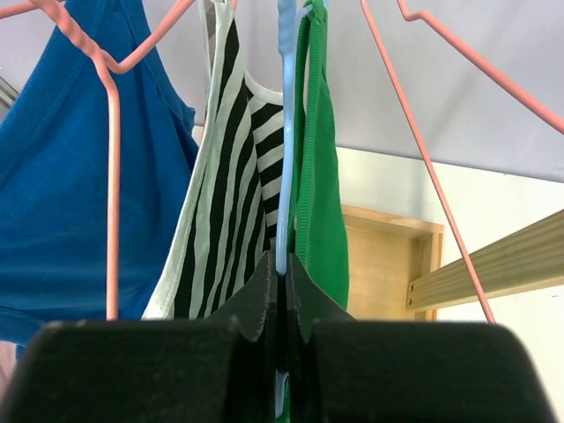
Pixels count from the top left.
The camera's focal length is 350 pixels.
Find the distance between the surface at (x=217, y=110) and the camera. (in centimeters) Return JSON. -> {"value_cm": 26.4}
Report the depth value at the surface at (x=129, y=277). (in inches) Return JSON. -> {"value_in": 15.7}
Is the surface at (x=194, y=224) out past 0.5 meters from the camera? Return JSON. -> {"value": false}
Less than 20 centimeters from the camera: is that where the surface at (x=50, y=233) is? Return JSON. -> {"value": false}
